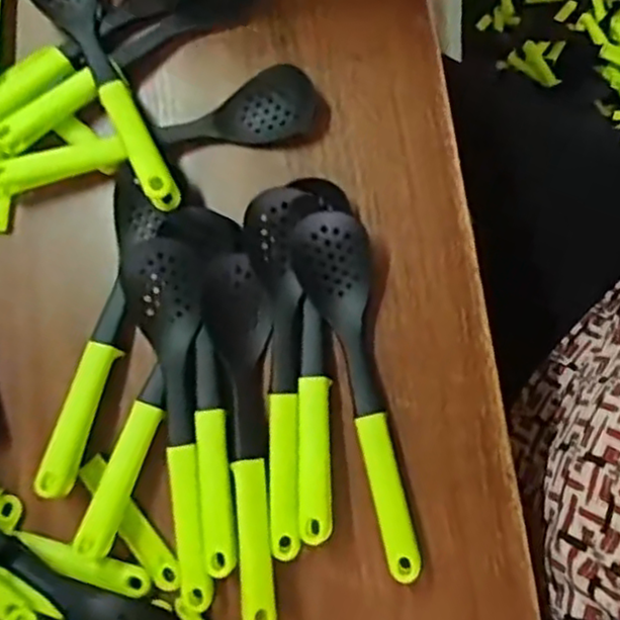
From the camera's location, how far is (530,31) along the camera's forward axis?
0.989 m

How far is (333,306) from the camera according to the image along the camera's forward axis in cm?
34.3

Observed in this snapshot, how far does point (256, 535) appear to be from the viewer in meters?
0.329

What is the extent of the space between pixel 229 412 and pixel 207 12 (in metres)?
0.223

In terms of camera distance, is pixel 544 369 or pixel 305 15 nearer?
pixel 305 15

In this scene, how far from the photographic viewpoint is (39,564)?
13.74 inches

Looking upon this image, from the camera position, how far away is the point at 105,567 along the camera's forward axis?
34.7cm

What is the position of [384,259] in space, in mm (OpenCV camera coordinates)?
(39, -26, 351)

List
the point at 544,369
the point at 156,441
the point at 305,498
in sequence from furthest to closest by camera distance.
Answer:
the point at 544,369, the point at 156,441, the point at 305,498

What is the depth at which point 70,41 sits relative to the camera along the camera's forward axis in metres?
0.384

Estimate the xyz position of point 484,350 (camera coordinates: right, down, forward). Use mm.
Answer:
(88, 20, 340)

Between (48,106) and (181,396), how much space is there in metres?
0.176

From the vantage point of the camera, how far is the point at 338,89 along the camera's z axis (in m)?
0.370

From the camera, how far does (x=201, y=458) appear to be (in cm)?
33.8

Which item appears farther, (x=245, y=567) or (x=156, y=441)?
(x=156, y=441)

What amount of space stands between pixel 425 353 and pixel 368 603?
0.397 ft

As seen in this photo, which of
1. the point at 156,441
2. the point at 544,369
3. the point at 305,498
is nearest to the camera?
the point at 305,498

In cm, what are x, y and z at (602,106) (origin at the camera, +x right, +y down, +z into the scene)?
(41.7, -29.0, 93.9)

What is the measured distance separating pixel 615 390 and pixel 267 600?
194 mm

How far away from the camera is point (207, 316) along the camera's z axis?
1.148 feet

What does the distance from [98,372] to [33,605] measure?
0.372ft

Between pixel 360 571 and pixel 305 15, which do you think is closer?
pixel 360 571

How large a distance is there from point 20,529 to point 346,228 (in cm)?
22.4
